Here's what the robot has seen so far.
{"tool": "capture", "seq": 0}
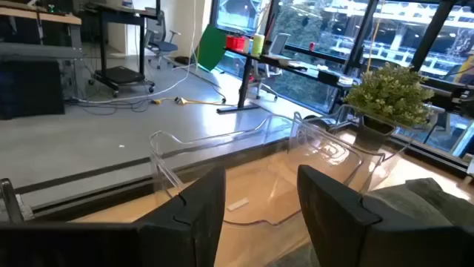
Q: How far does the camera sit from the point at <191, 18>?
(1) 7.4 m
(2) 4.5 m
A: 2
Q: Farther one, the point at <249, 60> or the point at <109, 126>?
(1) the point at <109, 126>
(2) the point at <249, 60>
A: 2
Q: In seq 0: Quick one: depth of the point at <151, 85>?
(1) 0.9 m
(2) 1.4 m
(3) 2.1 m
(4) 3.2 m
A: 4
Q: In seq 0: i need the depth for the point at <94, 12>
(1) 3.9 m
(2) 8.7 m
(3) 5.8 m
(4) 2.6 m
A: 4
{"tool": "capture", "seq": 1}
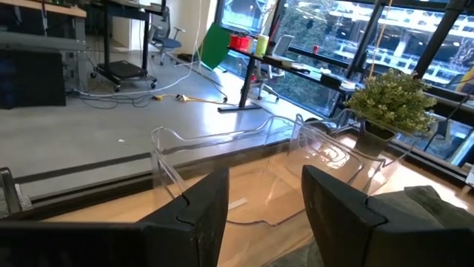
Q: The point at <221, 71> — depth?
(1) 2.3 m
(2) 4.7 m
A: 2
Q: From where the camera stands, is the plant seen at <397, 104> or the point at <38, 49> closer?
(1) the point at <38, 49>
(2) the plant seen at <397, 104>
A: 2
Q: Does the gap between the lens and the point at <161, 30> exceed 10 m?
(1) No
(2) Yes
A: 1
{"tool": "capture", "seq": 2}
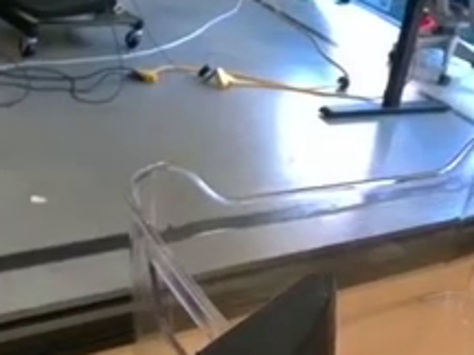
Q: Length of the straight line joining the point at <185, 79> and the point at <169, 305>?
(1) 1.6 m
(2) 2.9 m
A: 2
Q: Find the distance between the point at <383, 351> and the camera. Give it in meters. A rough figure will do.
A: 0.4 m
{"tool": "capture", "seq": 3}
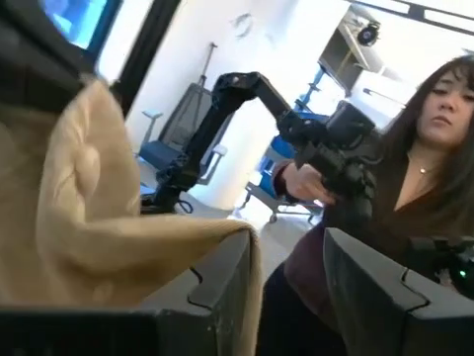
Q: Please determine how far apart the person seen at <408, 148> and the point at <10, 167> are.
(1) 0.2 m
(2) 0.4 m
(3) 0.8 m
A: 3
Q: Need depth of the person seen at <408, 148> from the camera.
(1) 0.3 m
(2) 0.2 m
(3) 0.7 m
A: 3
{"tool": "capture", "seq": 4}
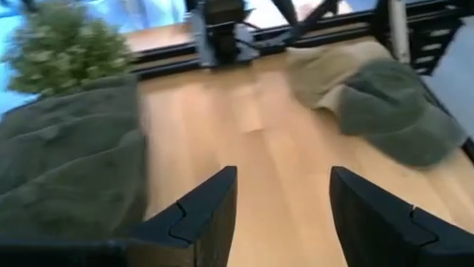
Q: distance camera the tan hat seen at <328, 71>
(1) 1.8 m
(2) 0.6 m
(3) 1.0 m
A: 2
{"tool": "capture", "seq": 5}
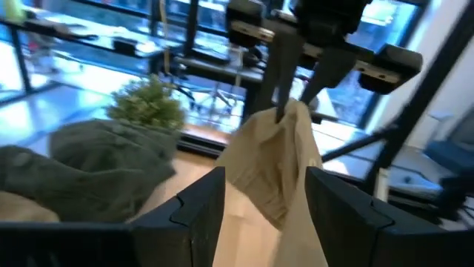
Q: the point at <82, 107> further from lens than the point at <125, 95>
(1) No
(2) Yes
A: 2
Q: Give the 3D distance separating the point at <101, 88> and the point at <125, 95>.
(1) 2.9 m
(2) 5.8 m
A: 1
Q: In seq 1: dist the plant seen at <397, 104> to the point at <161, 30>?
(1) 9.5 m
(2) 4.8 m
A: 2
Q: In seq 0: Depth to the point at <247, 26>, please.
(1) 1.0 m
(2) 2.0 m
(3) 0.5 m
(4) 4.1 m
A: 4
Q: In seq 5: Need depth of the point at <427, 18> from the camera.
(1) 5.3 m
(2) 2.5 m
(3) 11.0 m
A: 2
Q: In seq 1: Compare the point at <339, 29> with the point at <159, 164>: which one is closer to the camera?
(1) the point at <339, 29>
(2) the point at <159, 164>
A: 2
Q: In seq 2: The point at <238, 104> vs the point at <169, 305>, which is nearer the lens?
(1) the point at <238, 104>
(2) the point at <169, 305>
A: 2
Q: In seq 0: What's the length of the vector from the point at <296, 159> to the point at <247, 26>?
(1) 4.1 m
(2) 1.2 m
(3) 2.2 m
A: 1
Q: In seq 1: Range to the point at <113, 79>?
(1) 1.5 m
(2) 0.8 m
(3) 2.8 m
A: 3
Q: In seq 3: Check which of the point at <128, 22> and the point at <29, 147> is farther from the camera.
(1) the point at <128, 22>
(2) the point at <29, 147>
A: 1
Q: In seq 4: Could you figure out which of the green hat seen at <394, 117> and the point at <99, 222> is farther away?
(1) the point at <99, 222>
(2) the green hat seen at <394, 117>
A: 2
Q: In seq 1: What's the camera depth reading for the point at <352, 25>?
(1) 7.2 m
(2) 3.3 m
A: 2
